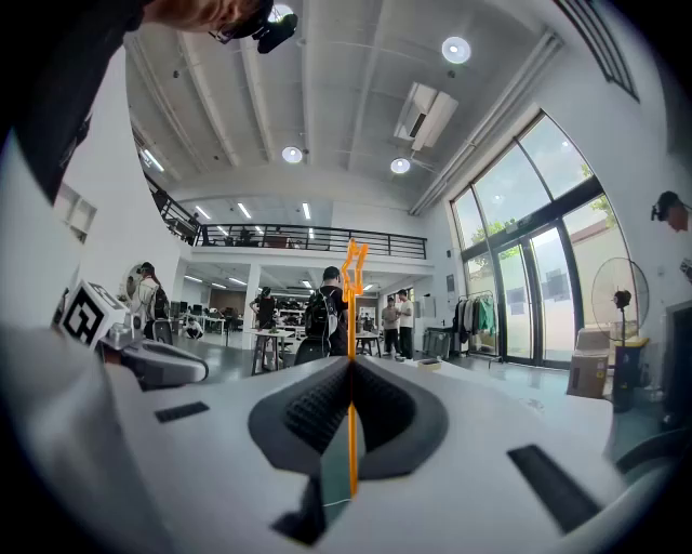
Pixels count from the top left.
[request] Is the surface at (269,317) located more distant from the camera compared to the surface at (402,197)?
[reply] No.
[request] distance camera the surface at (221,189)
Round it.
[reply] 17 ft.
[request] What's the distance from my viewpoint to the surface at (289,315)? Round it.
[reply] 15 ft.
